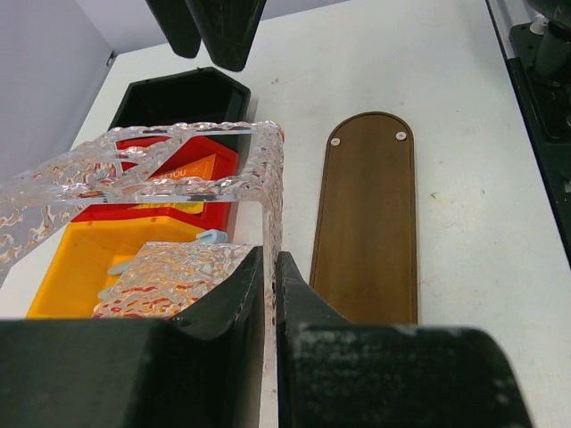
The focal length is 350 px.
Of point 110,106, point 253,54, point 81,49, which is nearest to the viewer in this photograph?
point 253,54

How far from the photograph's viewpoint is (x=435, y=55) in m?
0.49

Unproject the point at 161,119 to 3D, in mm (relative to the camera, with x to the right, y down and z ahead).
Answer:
(-201, -164, 578)

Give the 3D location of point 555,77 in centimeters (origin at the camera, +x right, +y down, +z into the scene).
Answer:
(31.2, -16.2, 39.9)

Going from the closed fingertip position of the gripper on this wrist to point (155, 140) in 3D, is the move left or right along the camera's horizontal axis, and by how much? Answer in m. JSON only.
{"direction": "left", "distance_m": 0.064}

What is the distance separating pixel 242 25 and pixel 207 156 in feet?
1.07

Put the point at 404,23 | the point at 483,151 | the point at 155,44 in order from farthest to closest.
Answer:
the point at 155,44 → the point at 404,23 → the point at 483,151

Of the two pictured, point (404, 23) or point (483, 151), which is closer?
point (483, 151)

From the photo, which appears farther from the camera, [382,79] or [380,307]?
[382,79]

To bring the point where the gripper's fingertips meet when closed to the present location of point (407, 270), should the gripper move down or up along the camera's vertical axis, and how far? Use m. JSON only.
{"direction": "down", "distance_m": 0.032}

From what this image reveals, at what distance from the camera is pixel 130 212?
0.40 m

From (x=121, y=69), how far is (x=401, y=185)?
641mm

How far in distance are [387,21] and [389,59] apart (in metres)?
0.09

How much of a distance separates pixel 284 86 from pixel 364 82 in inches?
4.90

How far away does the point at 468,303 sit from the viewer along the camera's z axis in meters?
0.32

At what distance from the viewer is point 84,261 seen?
420 millimetres

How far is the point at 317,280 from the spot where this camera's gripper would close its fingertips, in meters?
0.21

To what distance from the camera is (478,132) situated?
409 millimetres

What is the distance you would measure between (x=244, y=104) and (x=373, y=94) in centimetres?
18.2

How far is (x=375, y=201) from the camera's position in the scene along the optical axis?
374 mm

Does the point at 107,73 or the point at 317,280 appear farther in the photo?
the point at 107,73

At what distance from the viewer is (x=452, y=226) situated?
0.36m

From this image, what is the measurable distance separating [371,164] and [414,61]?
0.21 metres

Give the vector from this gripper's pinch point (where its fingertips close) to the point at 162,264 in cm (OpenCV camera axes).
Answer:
(-6.8, 1.1, 6.2)

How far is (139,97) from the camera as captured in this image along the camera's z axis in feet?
1.76

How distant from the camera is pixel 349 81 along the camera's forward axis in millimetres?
512

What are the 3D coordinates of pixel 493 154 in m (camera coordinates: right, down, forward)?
(0.235, -0.071, 0.389)
